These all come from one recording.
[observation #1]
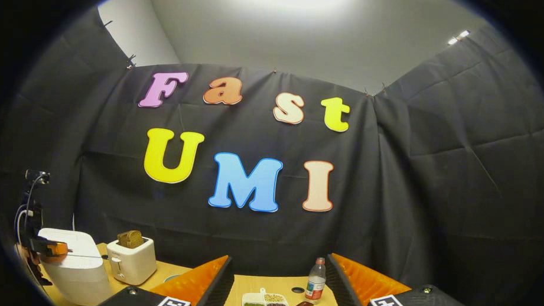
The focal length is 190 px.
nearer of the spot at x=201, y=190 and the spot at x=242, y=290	the spot at x=242, y=290
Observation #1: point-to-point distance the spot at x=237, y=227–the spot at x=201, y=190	28 cm
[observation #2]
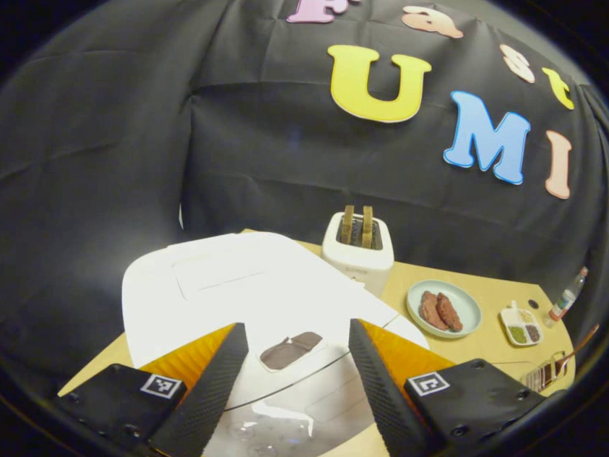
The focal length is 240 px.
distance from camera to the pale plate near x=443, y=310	46 cm
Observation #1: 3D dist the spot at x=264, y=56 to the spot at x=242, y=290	286 cm
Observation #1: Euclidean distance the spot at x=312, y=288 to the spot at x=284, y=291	16 cm
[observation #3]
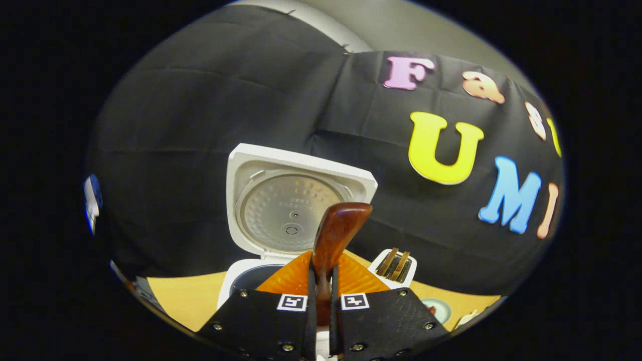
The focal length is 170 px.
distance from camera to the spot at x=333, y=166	24 cm
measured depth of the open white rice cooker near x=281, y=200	25 cm
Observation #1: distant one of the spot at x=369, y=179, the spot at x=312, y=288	the spot at x=369, y=179
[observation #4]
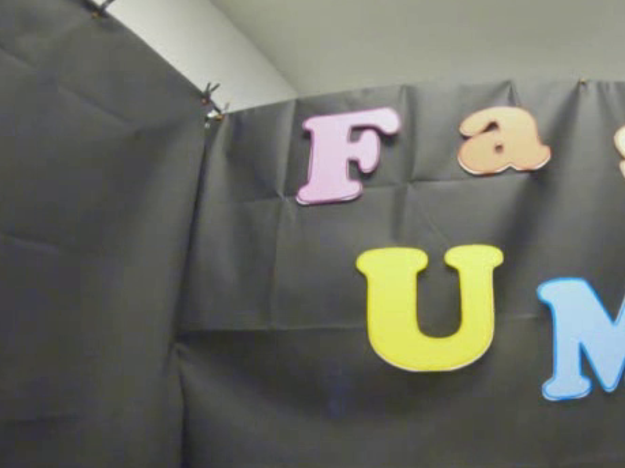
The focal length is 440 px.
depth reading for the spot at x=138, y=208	119 cm
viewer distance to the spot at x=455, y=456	82 cm
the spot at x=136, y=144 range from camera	121 cm
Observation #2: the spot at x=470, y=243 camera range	71 cm
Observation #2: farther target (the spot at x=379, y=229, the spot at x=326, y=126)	the spot at x=326, y=126
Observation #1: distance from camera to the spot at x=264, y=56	241 cm
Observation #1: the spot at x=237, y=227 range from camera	87 cm
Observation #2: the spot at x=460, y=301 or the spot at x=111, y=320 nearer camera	the spot at x=460, y=301
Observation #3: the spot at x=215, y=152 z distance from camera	72 cm
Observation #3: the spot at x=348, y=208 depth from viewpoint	9 cm
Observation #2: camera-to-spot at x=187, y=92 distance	68 cm
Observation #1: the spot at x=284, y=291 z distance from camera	54 cm
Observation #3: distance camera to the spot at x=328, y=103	90 cm
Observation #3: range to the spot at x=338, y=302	6 cm
